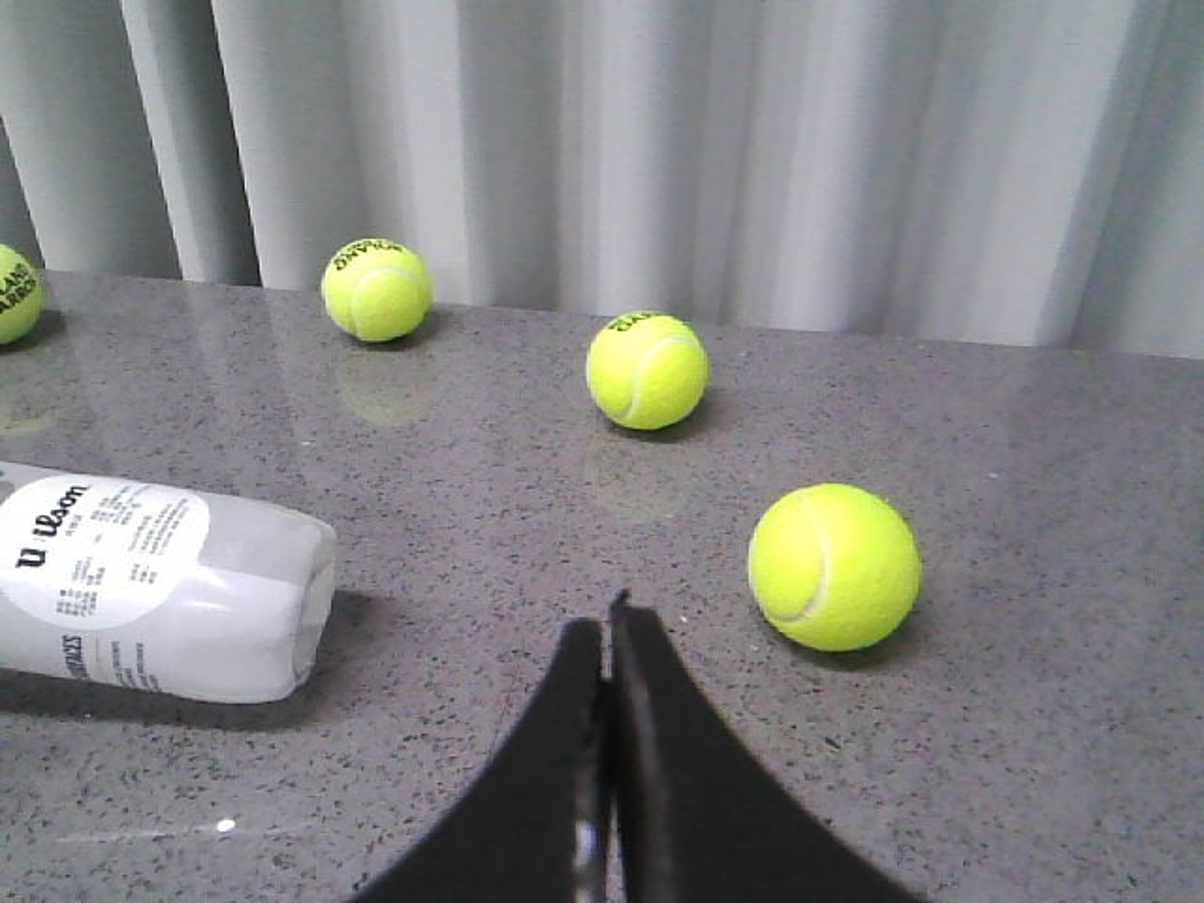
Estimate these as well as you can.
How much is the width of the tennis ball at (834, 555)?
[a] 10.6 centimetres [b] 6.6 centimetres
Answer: [b] 6.6 centimetres
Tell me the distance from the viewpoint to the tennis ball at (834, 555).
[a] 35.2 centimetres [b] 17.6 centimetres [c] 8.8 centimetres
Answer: [a] 35.2 centimetres
